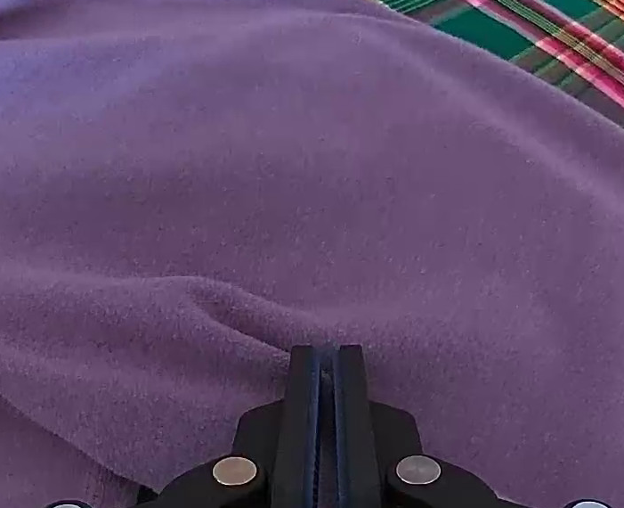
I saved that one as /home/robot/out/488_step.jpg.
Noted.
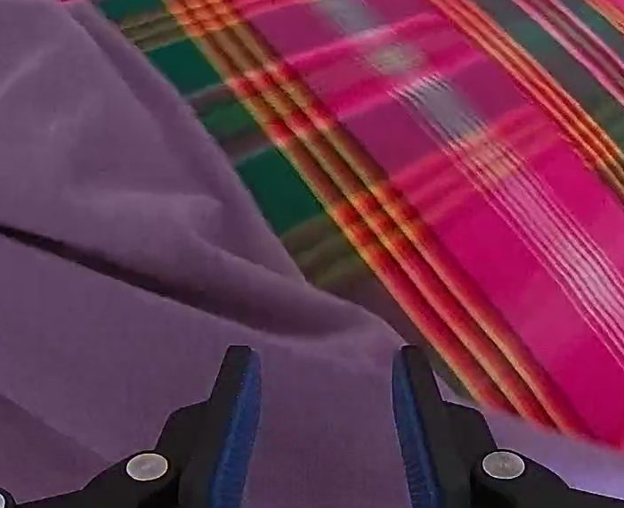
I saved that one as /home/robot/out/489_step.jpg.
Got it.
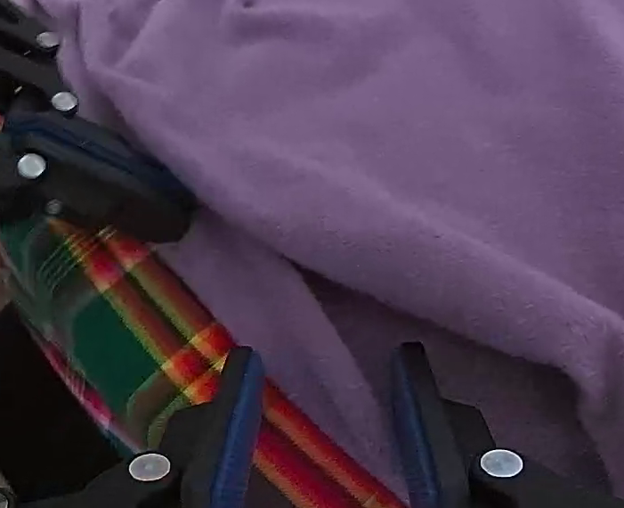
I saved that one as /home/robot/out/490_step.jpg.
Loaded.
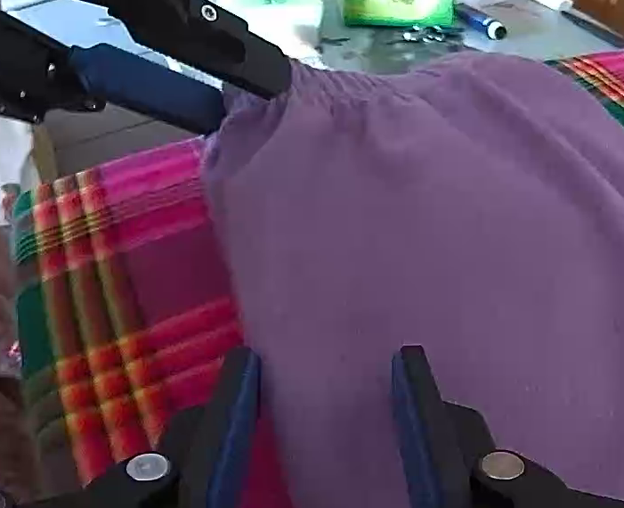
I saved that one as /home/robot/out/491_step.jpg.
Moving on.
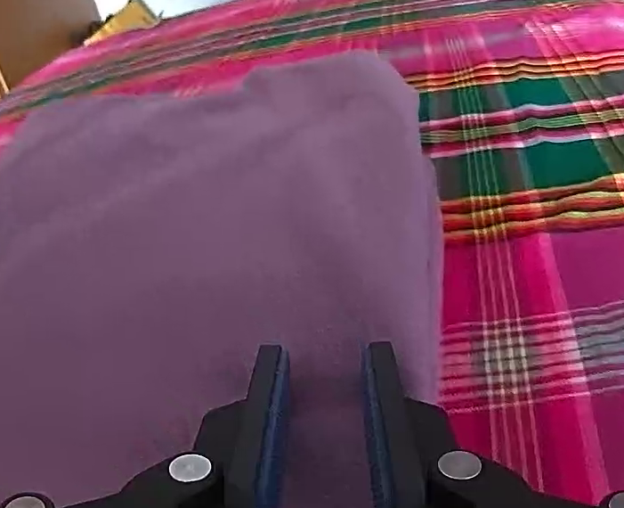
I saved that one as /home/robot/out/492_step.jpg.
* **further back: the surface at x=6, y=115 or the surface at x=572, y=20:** The surface at x=6, y=115.
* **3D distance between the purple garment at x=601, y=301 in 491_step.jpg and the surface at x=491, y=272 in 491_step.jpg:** 0.035m.
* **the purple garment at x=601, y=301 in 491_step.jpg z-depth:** 0.144m.
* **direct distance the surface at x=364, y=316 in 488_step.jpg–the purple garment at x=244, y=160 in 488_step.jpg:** 0.057m.
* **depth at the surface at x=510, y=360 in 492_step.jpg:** 0.151m.
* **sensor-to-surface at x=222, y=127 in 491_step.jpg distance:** 0.182m.
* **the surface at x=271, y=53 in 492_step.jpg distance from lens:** 0.454m.
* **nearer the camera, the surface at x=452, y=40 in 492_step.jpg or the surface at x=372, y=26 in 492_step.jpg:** The surface at x=452, y=40 in 492_step.jpg.
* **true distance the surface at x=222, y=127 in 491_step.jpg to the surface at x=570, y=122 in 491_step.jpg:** 0.135m.
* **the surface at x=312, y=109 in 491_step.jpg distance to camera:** 0.184m.
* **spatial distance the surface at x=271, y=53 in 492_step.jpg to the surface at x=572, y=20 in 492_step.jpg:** 0.254m.
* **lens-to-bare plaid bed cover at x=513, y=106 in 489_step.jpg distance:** 0.248m.
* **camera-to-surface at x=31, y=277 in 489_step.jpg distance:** 0.147m.
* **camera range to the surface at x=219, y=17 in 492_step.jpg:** 0.652m.
